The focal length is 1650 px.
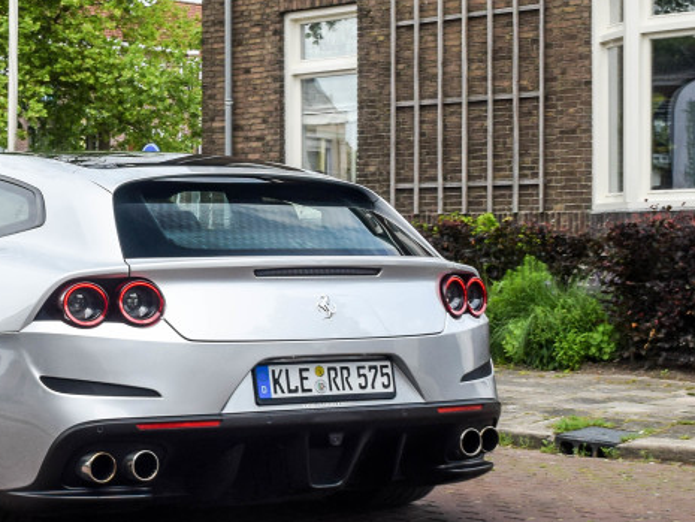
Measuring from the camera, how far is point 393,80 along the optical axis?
17017 mm

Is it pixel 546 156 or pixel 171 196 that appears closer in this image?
pixel 171 196

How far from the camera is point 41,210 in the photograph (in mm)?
5887

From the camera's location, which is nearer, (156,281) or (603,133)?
(156,281)

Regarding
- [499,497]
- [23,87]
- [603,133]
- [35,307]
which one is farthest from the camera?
[23,87]

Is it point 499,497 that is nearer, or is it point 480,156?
point 499,497

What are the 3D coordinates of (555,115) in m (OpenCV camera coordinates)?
(1.94, -1.36, 15.91)

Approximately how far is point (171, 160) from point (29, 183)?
56cm

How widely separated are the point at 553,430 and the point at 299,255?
397 centimetres

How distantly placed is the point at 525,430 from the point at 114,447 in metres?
4.54

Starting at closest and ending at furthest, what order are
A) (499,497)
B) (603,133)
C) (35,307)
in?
1. (35,307)
2. (499,497)
3. (603,133)

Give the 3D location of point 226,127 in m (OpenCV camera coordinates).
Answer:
(-1.37, -1.50, 18.64)

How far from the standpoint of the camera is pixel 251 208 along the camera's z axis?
6.04 m

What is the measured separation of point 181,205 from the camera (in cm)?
588

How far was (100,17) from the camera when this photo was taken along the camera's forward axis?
4160cm

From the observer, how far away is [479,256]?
551 inches

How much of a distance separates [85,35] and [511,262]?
2792 centimetres

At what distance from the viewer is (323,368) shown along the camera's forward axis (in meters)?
5.66

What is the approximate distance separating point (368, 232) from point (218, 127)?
12.8 metres

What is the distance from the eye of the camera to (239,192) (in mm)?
6076

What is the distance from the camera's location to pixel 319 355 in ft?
18.5

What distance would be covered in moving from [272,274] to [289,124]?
12741 millimetres

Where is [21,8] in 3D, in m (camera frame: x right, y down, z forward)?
(-7.71, -6.01, 38.69)
